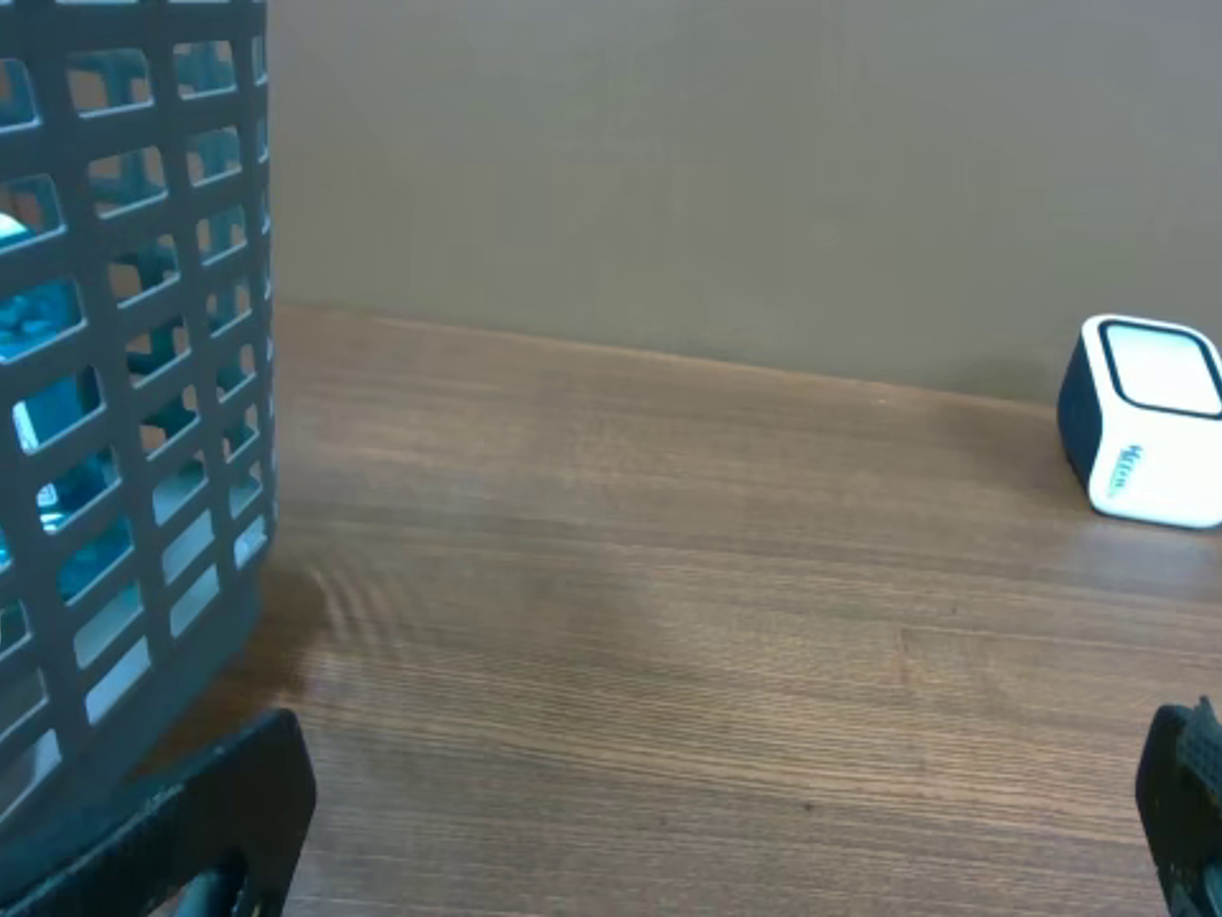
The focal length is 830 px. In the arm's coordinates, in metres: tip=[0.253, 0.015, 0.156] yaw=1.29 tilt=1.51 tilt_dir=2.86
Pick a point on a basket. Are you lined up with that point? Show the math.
Basket: at (92, 149)
Going straight down, the gripper lands: below the image
Error right in the image ≈ -0.151 m
Error up in the image ≈ 0.132 m
Image right, in the arm's axes = (cos(yaw), sin(yaw)) = (cos(1.29), sin(1.29)) = (0.277, 0.961)
Image up, in the arm's axes = (-sin(yaw), cos(yaw)) = (-0.961, 0.277)
Move = error right · image right + error up · image up = -0.151 · (0.277, 0.961) + 0.132 · (-0.961, 0.277) = (-0.169, -0.109) m
New position = tip + move = (0.253, 0.015) + (-0.169, -0.109) = (0.084, -0.094) m
Distance to move = √((-0.169)² + (-0.109)²) = 0.201 m
Lined up (within 0.02 m)? 0.201 ≥ 0.02, so no
